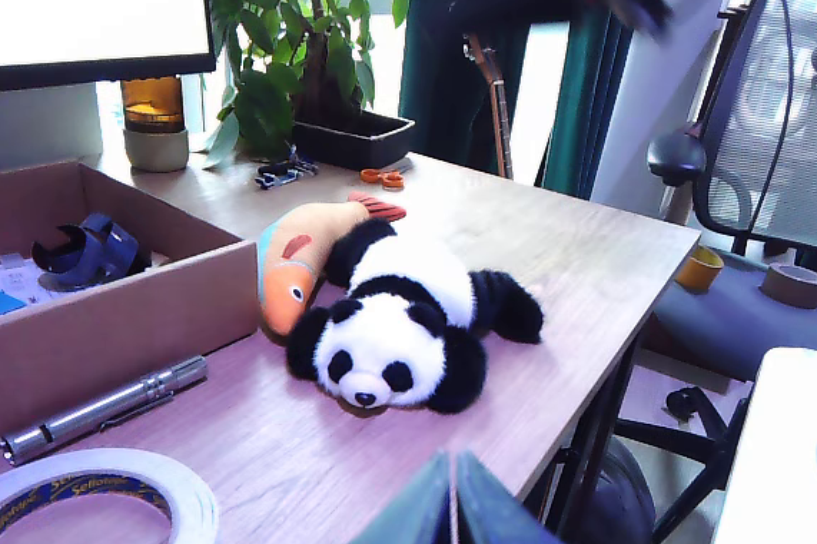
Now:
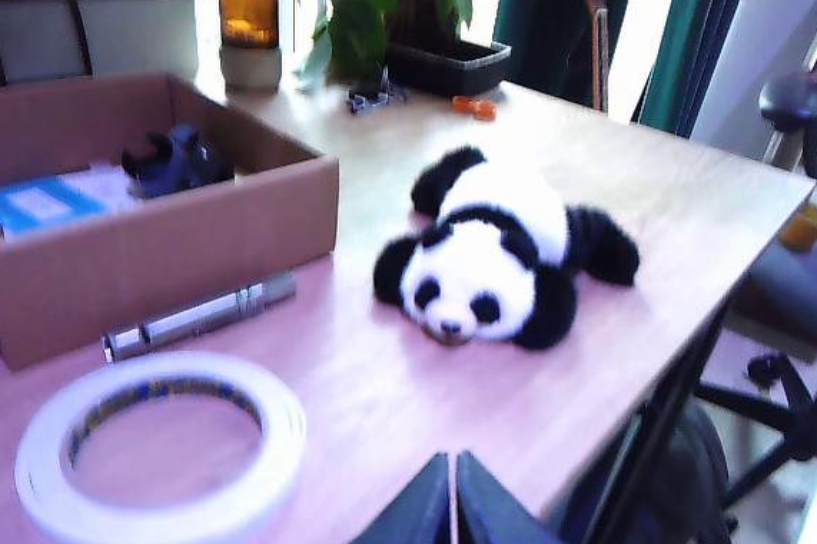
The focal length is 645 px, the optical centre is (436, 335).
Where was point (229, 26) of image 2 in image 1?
[133, 112]
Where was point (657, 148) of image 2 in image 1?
[555, 208]
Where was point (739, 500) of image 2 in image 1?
[670, 533]
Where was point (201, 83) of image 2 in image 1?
[106, 167]
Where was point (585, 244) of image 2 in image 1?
[491, 306]
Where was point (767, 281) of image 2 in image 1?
[672, 320]
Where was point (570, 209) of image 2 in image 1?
[474, 276]
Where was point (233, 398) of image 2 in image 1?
[141, 493]
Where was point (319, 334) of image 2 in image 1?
[233, 416]
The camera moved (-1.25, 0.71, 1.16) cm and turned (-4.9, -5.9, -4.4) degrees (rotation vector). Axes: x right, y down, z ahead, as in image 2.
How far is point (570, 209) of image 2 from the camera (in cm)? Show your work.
Same point in image 1: (474, 276)
Lens distortion: small
Corrected for the turn = (474, 276) rotated by (4.9, 5.9, 4.4) degrees = (549, 225)
Shift in x = 549 - 570 = -21 px
Pixels from centre = 549 - 436 = 113 px
Depth = (focal length * move right - pixels from centre * move ahead) / shift = (645 * (-1.25) - 113 * 1.16) / (-21) = (-806.25 - 131.08) / (-21) = -937.33 / (-21) = 44.6 cm
